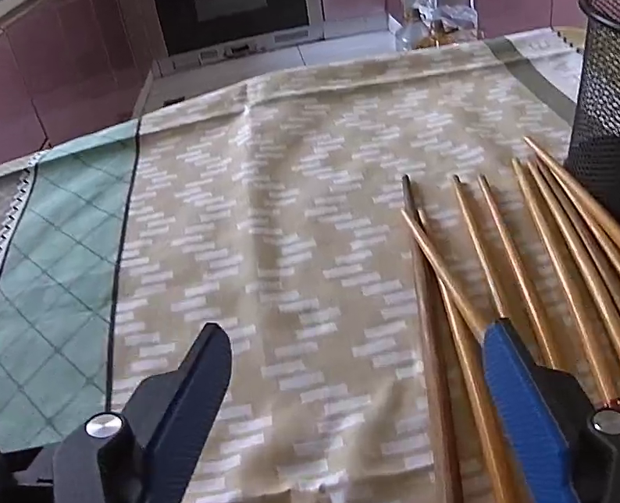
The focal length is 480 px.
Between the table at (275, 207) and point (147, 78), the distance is 2271 mm.
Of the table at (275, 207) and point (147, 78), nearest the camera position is the table at (275, 207).
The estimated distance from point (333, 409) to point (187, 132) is 219 mm.
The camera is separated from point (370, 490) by 136 mm.
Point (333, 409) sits 161 mm from the camera.
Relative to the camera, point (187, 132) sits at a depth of 309 mm.
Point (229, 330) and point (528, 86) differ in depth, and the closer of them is point (229, 330).
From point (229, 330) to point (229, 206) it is 79 mm.
